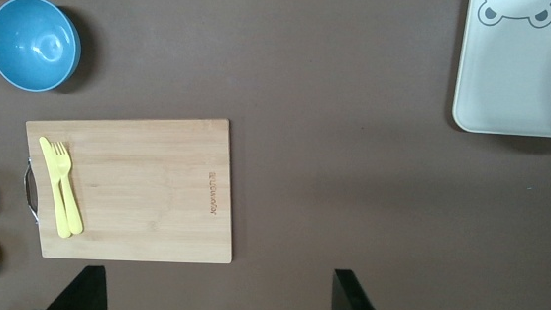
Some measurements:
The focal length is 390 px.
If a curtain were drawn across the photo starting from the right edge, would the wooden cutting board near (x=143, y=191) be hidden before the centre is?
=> no
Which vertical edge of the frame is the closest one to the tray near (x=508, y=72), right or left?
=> right
